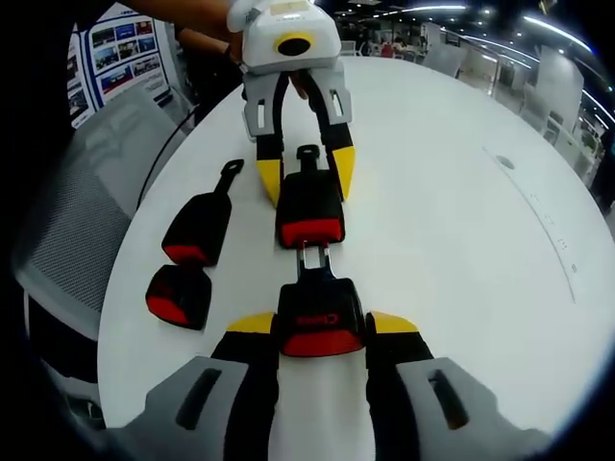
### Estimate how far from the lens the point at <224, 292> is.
14.5 cm

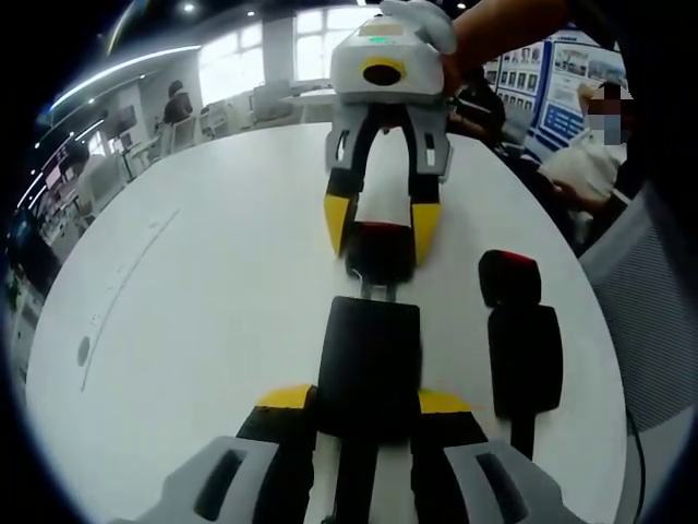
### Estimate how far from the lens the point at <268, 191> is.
27.2 cm

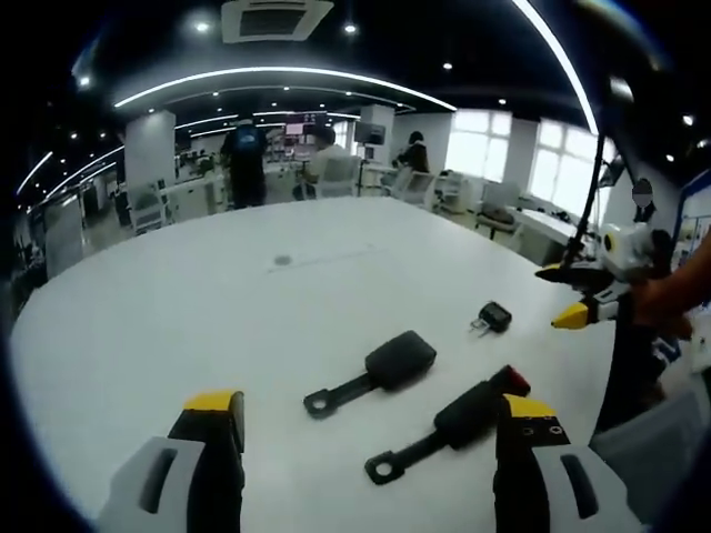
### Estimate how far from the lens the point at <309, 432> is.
19.0 cm

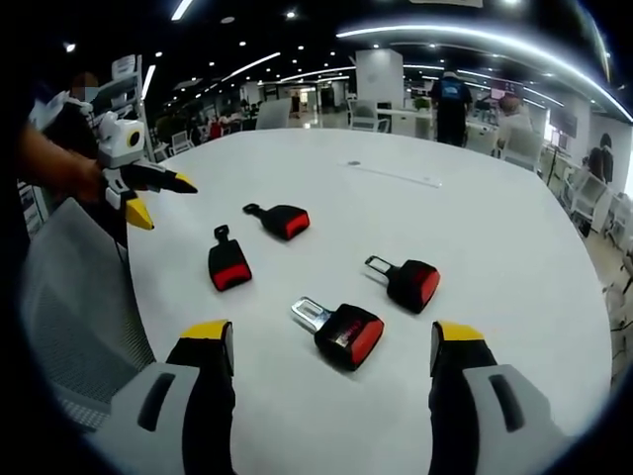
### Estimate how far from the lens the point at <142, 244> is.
35.1 cm

